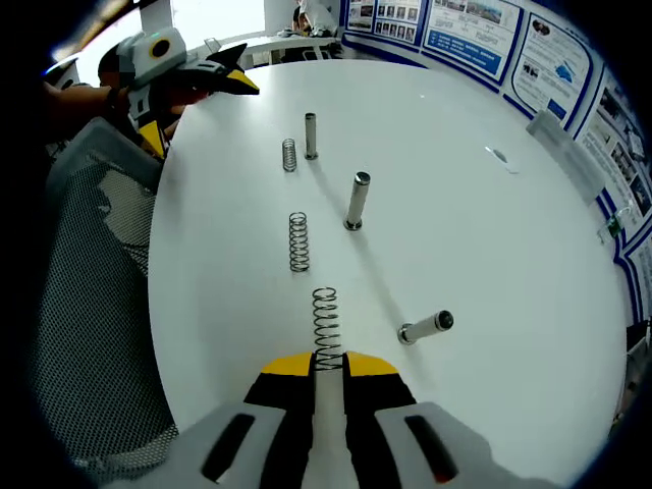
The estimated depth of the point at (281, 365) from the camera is 9.0 cm.
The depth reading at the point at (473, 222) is 21.0 cm.
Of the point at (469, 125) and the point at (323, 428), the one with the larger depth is the point at (469, 125).
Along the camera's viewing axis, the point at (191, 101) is 18.5 cm out.
